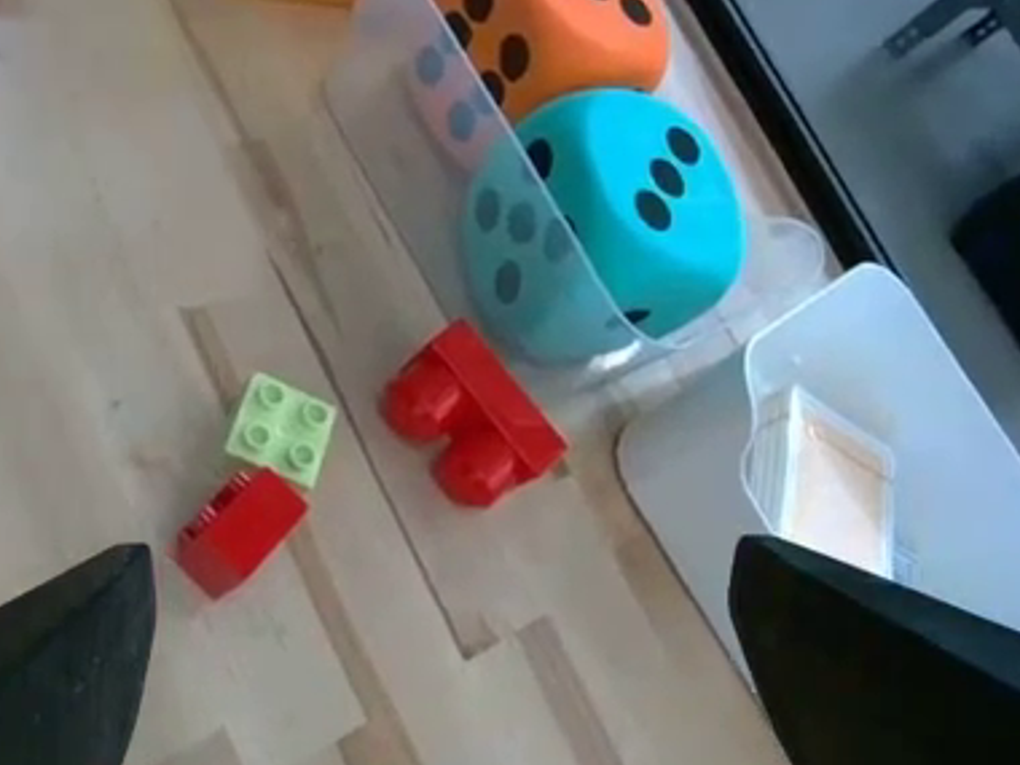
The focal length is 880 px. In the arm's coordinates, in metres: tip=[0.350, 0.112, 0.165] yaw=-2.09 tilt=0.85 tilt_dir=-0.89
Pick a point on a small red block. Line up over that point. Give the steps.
Small red block: at (245, 522)
Spot straight below the gripper: (188, 724)
Gap right in the picture: about 0.006 m
Gap up in the picture: about 0.054 m
Picture right, in the arm's axes = (cos(yaw), sin(yaw)) = (cos(-2.09), sin(-2.09)) = (-0.496, -0.868)
Picture up, in the arm's axes = (-sin(yaw), cos(yaw)) = (0.868, -0.496)
Move = gap right * picture right + gap up * picture up = 0.006 * (-0.496, -0.868) + 0.054 * (0.868, -0.496) = (0.044, -0.032) m
New position = tip + move = (0.350, 0.112) + (0.044, -0.032) = (0.394, 0.080) m
Distance to move = sqrt(0.044^2 + (-0.032)^2) = 0.054 m
Lined up before moving (within 0.02 m)? 0.054 >= 0.02, so no
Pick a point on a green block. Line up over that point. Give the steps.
Green block: at (283, 422)
Spot straight below the gripper: (188, 724)
Gap right in the picture: about 0.018 m
Gap up in the picture: about 0.093 m
Picture right, in the arm's axes = (cos(yaw), sin(yaw)) = (cos(-2.09), sin(-2.09)) = (-0.496, -0.868)
Picture up, in the arm's axes = (-sin(yaw), cos(yaw)) = (0.868, -0.496)
Move = gap right * picture right + gap up * picture up = 0.018 * (-0.496, -0.868) + 0.093 * (0.868, -0.496) = (0.072, -0.062) m
New position = tip + move = (0.350, 0.112) + (0.072, -0.062) = (0.422, 0.050) m
Distance to move = sqrt(0.072^2 + (-0.062)^2) = 0.095 m
Lined up before moving (within 0.02 m)? 0.095 >= 0.02, so no
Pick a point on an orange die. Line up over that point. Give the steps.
Orange die: at (562, 30)
Spot straight below the gripper: (188, 724)
Gap right in the picture: about 0.102 m
Gap up in the picture: about 0.248 m
Picture right, in the arm's axes = (cos(yaw), sin(yaw)) = (cos(-2.09), sin(-2.09)) = (-0.496, -0.868)
Picture up, in the arm's axes = (-sin(yaw), cos(yaw)) = (0.868, -0.496)
Move = gap right * picture right + gap up * picture up = 0.102 * (-0.496, -0.868) + 0.248 * (0.868, -0.496) = (0.165, -0.212) m
New position = tip + move = (0.350, 0.112) + (0.165, -0.212) = (0.515, -0.100) m
Distance to move = sqrt(0.165^2 + (-0.212)^2) = 0.269 m
Lined up before moving (within 0.02 m)? 0.269 >= 0.02, so no
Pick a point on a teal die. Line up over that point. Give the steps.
Teal die: at (640, 202)
Spot straight below the gripper: (188, 724)
Gap right in the picture: about 0.128 m
Gap up in the picture: about 0.176 m
Picture right, in the arm's axes = (cos(yaw), sin(yaw)) = (cos(-2.09), sin(-2.09)) = (-0.496, -0.868)
Picture up, in the arm's axes = (-sin(yaw), cos(yaw)) = (0.868, -0.496)
Move = gap right * picture right + gap up * picture up = 0.128 * (-0.496, -0.868) + 0.176 * (0.868, -0.496) = (0.089, -0.198) m
New position = tip + move = (0.350, 0.112) + (0.089, -0.198) = (0.439, -0.086) m
Distance to move = sqrt(0.089^2 + (-0.198)^2) = 0.217 m
Lined up before moving (within 0.02 m)? 0.217 >= 0.02, so no
